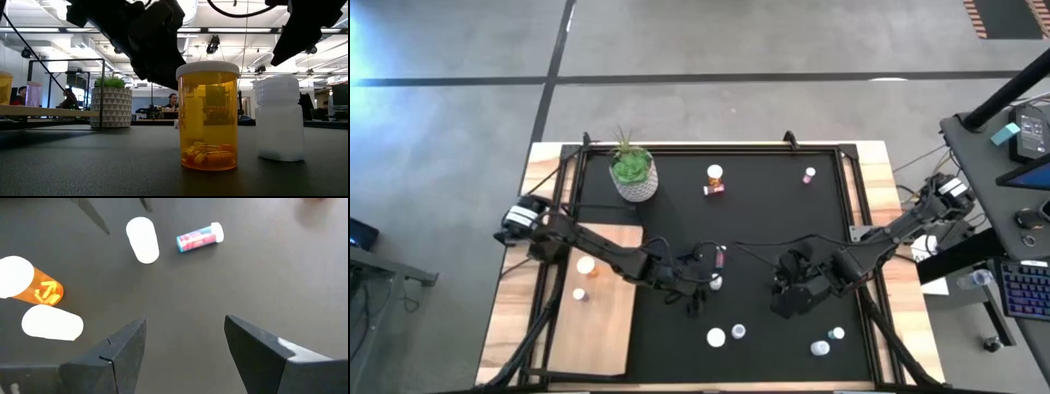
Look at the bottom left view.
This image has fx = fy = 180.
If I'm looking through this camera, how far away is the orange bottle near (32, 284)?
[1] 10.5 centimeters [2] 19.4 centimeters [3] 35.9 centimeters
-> [2]
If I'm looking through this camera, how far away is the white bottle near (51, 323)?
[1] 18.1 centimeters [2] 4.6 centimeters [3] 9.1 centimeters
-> [1]
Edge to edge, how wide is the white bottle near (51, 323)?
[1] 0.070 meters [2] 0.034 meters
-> [2]
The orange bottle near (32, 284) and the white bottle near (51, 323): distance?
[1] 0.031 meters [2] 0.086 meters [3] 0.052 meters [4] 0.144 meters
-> [3]
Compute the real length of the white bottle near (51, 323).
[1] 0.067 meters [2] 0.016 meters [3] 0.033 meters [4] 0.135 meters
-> [1]
